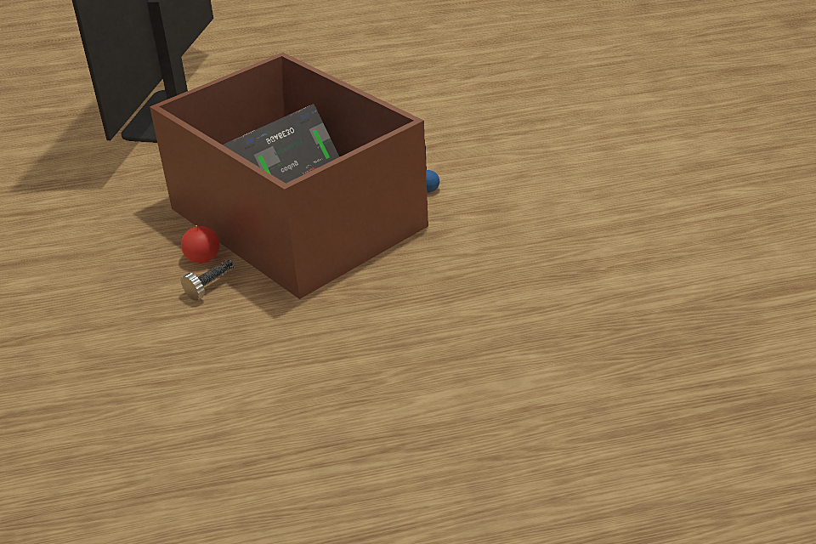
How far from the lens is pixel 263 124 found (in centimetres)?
208.0

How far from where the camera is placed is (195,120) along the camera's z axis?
1963 mm

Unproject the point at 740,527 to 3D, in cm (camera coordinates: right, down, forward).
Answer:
(42.9, 32.9, 136.2)

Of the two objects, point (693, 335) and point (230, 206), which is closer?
point (693, 335)

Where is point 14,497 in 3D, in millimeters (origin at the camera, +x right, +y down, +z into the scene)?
(-544, 312, 1460)

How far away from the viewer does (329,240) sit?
1.774 meters

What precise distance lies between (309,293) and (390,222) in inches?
7.72

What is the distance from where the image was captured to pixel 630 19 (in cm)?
262.0

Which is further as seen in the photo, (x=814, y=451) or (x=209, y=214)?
(x=209, y=214)

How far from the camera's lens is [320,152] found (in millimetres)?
1966

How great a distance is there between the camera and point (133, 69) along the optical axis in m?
2.102

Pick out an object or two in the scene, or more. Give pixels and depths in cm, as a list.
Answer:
- bolt (199, 282): 176.9 cm

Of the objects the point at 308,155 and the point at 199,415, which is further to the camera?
the point at 308,155

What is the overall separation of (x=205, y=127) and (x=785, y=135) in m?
1.157

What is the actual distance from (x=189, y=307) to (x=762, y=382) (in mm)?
925

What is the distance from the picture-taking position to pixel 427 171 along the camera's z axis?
2.013 meters

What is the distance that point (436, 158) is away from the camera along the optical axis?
213.2 centimetres

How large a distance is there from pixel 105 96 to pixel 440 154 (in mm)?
661
